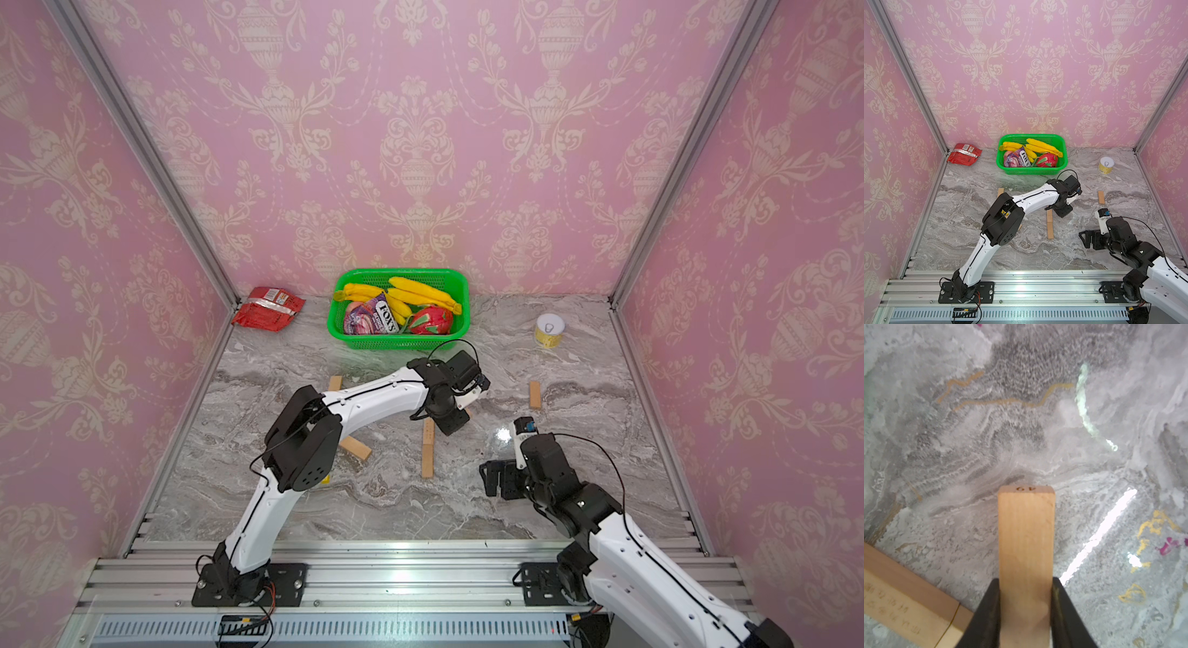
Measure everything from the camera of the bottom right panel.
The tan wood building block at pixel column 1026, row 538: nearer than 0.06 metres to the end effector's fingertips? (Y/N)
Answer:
Y
